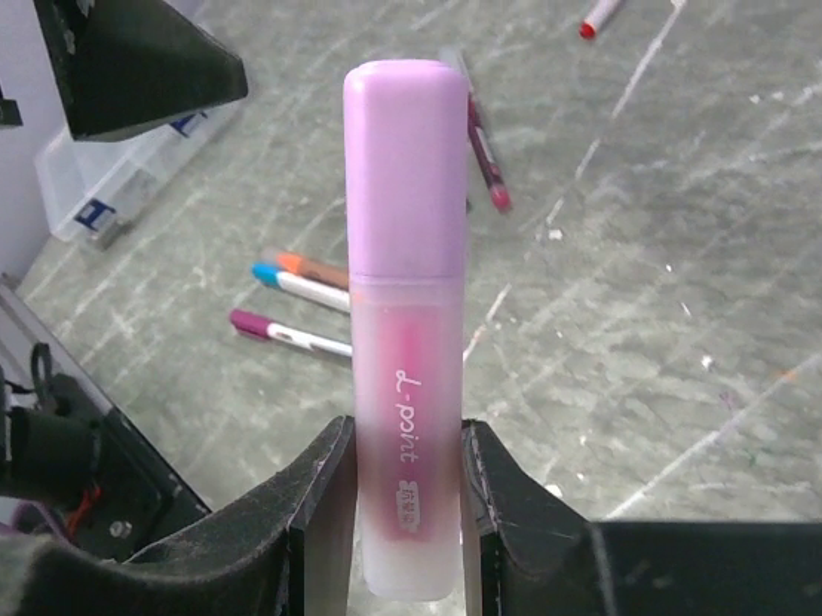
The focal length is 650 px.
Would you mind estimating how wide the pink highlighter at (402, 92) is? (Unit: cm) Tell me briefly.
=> Edge to edge, the pink highlighter at (402, 92) spans 2.2cm.
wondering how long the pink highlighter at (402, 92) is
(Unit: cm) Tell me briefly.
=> Judging from the image, the pink highlighter at (402, 92) is about 11.1cm long.
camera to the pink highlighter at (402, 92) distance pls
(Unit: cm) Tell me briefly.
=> The estimated depth of the pink highlighter at (402, 92) from the camera is 11.6cm.
